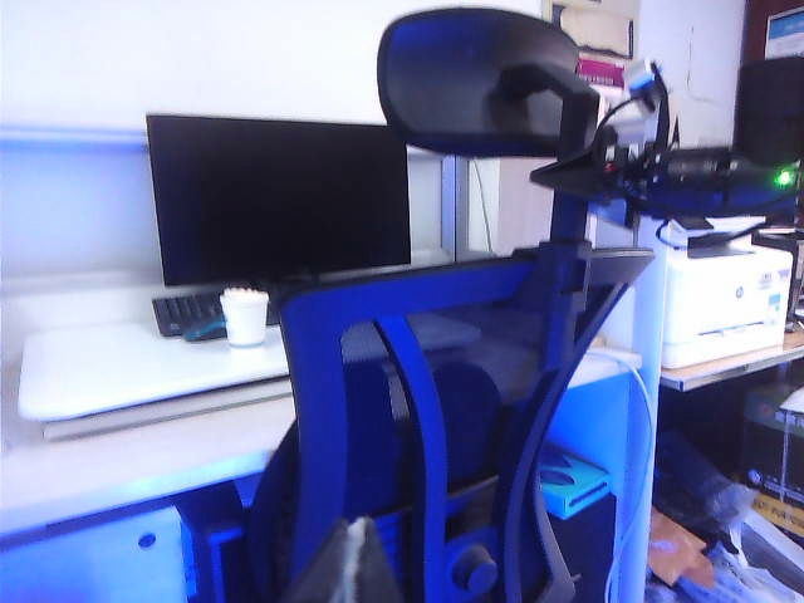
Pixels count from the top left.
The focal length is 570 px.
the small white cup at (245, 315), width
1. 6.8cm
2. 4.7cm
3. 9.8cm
1

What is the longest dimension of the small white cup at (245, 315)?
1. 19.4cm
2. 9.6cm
2

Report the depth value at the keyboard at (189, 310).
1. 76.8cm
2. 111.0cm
2

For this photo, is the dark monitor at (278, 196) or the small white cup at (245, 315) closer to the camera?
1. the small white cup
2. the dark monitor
1

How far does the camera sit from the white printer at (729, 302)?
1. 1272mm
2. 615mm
1

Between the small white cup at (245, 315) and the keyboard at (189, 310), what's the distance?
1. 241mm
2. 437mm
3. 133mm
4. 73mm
1

